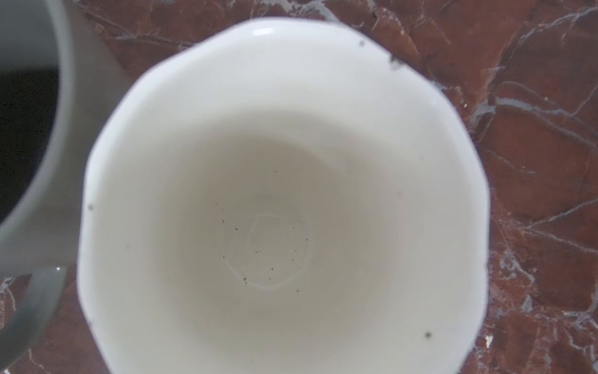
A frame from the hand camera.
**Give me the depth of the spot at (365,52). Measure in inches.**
I'd estimate 2.8 inches.

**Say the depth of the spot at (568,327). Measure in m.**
Roughly 0.196 meters from the viewpoint.

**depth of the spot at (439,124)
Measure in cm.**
7.2 centimeters from the camera.

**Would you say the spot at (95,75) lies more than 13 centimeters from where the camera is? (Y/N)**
N

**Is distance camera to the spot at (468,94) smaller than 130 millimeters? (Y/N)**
N

